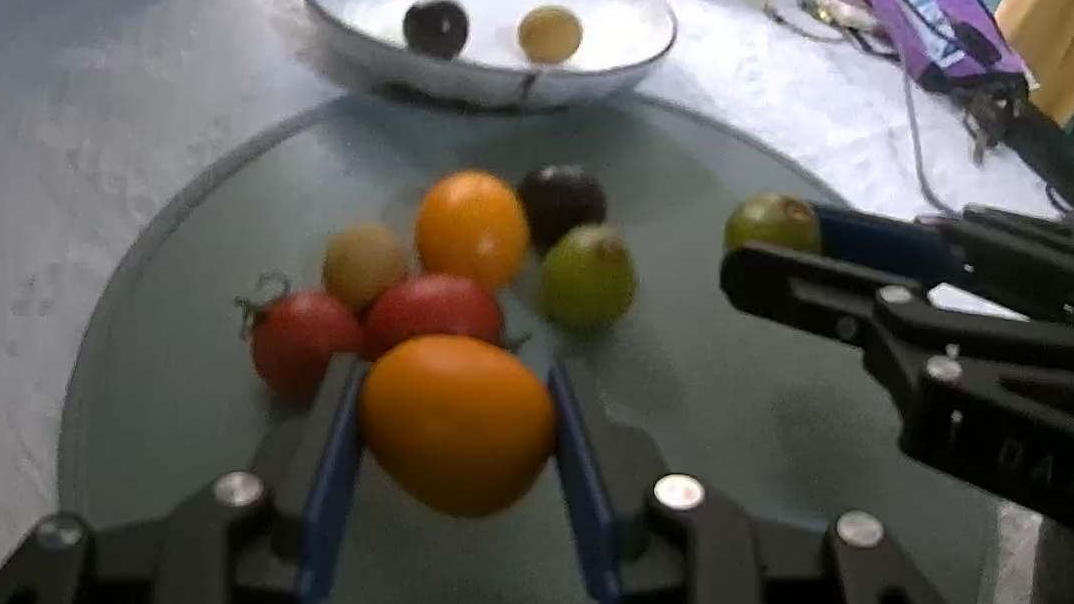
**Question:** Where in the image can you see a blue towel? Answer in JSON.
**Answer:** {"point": null}

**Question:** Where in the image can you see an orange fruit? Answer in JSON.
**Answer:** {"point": [458, 429]}

